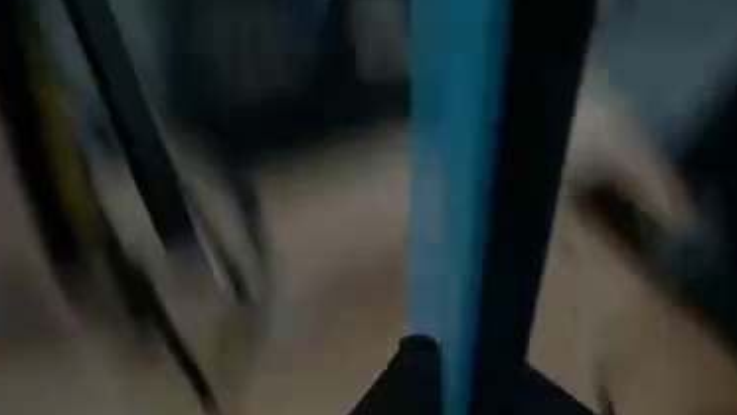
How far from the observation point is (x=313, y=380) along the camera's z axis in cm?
48.3

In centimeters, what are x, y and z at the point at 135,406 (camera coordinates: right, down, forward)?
(-15.9, 13.6, 43.2)

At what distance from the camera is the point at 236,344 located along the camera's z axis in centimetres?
49.0

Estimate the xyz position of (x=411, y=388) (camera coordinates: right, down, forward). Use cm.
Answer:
(0.6, 2.4, 8.2)

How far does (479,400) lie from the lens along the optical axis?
0.244 ft

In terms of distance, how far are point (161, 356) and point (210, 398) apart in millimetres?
50

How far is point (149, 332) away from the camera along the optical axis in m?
0.48

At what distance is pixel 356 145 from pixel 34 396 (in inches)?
10.83

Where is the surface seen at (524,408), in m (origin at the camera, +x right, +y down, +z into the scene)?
(0.019, 0.024, 0.075)

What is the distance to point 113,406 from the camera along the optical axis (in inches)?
16.87

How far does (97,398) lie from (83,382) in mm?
16

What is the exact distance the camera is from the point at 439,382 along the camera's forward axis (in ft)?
0.28

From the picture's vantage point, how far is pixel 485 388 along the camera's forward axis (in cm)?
7.3

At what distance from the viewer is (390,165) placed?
47.1 cm

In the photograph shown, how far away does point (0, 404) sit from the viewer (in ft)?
1.35

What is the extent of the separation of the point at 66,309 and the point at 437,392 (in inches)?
18.14
